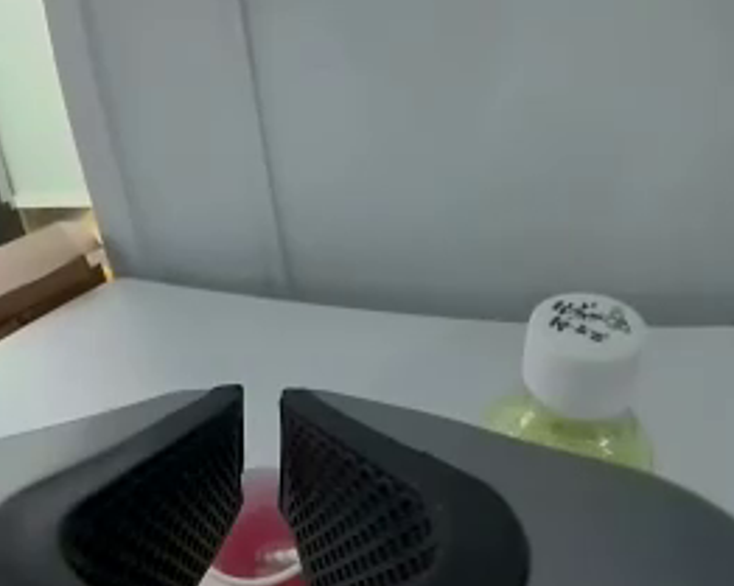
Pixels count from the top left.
Seen from the camera, point (362, 150) lies at a depth of 524 mm.
Seen from the camera, point (155, 119) lies at a depth of 552 mm.
The depth of point (119, 29) is 481 mm.
Subtracting the depth of point (144, 385) from that of point (323, 192) gives 134 mm.
Out of point (40, 12) and point (603, 399), closest to the camera is point (603, 399).
The straight-line distance between point (155, 119) and point (603, 399) is 650 mm.
